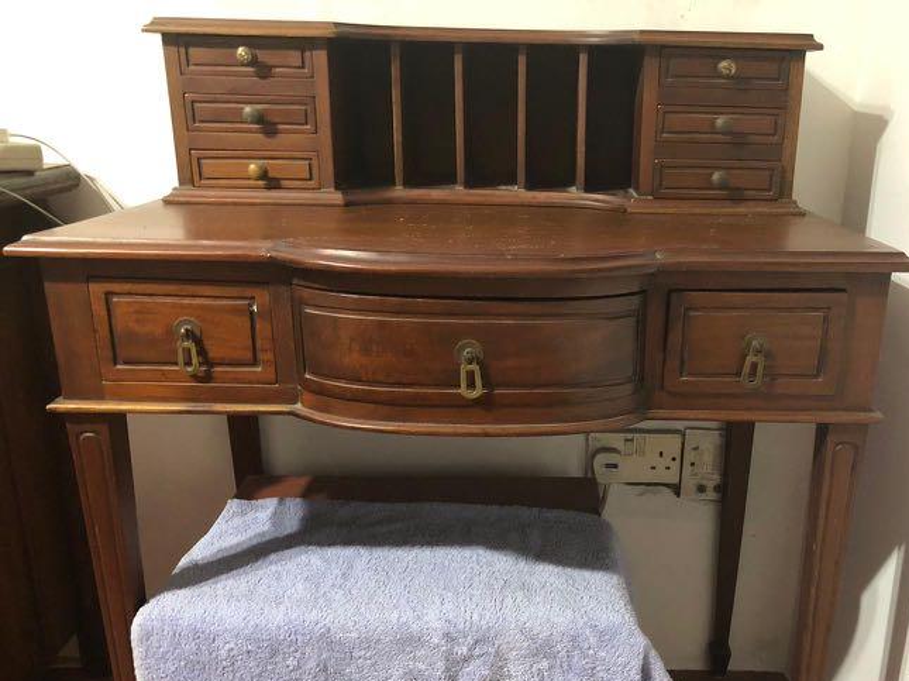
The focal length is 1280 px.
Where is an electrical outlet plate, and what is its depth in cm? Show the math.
Pixel: (634, 457)
Opposite edges: (588, 454), (679, 458)
Size in pixels = sqrt((679 - 588)^2 + (458 - 454)^2) = 91 px
Real size: about 13.7 cm
Distance from the camera = focal length * real size / size in pixels = 1280 * 13.7 / 91 = 192.7 cm
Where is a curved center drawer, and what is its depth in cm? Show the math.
Pixel: (479, 327)
Opposite edges: (299, 344), (640, 353)
Size in pixels = sqrt((640 - 299)^2 + (353 - 344)^2) = 341 px
Real size: about 34.9 cm
Distance from the camera = focal length * real size / size in pixels = 1280 * 34.9 / 341 = 131.0 cm
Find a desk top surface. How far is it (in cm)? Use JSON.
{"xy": [464, 237], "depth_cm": 137.8}
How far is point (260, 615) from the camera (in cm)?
142.4
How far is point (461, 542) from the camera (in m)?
1.583
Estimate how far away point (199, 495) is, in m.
1.941
